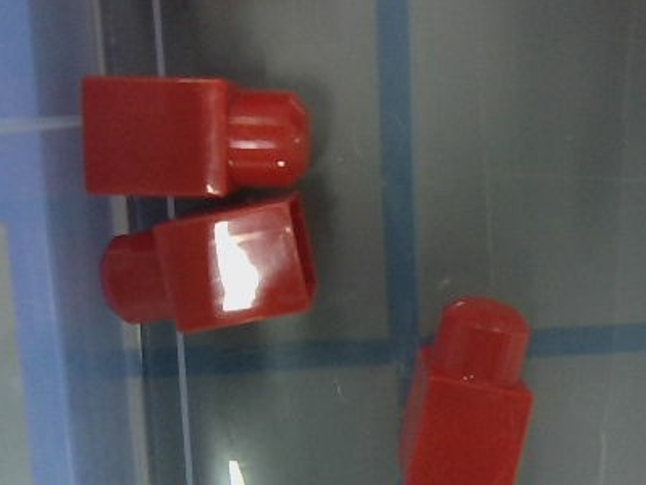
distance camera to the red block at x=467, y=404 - 20 cm
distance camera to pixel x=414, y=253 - 24 cm
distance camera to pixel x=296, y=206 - 22 cm
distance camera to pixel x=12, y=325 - 18 cm
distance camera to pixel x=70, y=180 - 21 cm
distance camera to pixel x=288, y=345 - 24 cm
